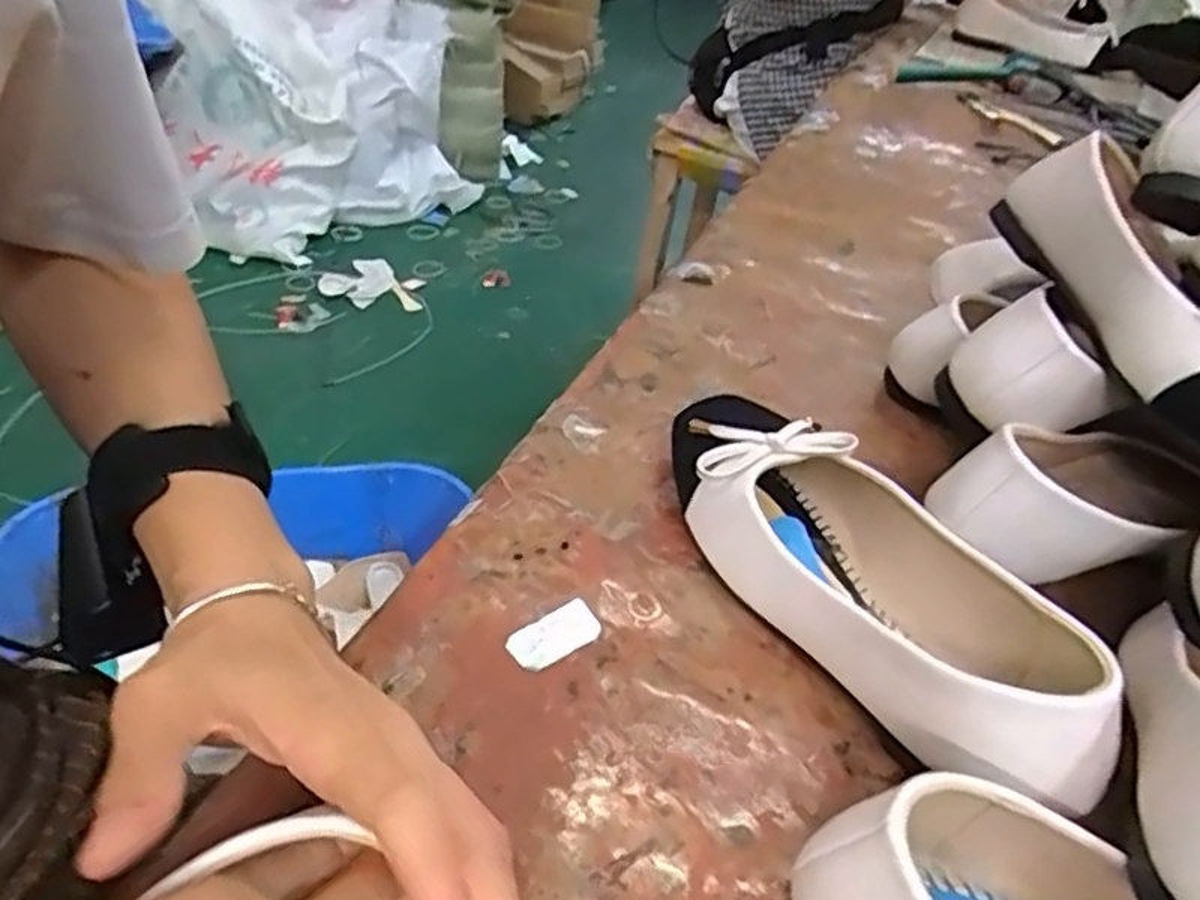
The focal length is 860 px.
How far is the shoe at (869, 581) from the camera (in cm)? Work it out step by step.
Edge pixels: (672, 423), (1110, 782)
Actual span across the view ≈ 23.8 cm
Apparent span = √((1110 − 672)² + (782 − 423)²) = 566 px
Depth = focal length × actual span ÷ apparent span = 860 × 23.8 ÷ 566 = 36.2 cm
